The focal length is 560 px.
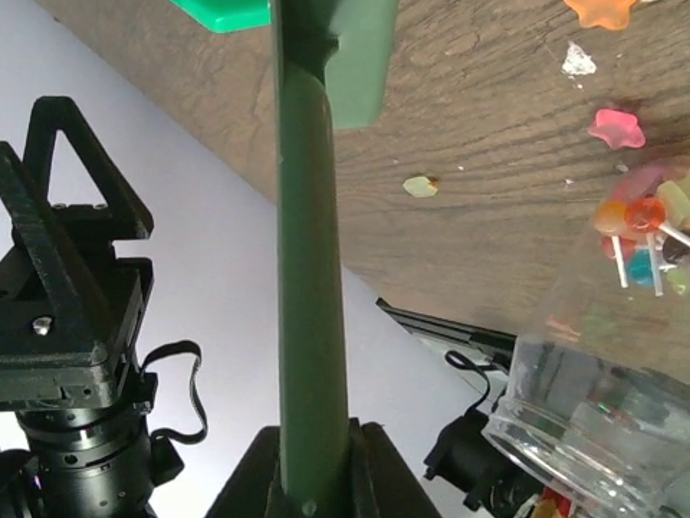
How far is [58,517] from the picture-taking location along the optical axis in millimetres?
270

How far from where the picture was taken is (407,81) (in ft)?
0.95

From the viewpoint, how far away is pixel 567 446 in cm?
19.8

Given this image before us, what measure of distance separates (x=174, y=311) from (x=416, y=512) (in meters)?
0.67

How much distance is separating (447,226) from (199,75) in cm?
23.9

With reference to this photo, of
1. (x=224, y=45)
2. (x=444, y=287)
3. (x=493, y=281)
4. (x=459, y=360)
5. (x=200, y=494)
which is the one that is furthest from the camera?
(x=459, y=360)

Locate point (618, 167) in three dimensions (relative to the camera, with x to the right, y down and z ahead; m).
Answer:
(0.119, -0.040, 0.251)

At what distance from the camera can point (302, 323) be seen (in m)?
0.07

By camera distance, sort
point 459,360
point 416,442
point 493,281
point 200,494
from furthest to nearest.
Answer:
point 416,442 > point 459,360 > point 200,494 > point 493,281

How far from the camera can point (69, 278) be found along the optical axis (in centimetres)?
18.9

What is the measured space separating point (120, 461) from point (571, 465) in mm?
201

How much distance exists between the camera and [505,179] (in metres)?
0.32

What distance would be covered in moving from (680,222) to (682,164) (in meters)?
0.02

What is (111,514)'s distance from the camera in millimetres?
274

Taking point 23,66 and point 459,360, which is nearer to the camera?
point 23,66

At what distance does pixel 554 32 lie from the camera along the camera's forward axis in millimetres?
207

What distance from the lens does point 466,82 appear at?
0.861 ft

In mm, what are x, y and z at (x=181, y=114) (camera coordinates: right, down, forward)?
(-175, -155, 589)

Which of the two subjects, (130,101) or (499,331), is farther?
(130,101)

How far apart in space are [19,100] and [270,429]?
0.67 metres

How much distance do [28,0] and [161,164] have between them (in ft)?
0.77

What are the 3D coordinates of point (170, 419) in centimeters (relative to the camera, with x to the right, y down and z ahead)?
(-21.8, 20.0, 68.8)

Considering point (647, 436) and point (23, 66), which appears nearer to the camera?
point (647, 436)
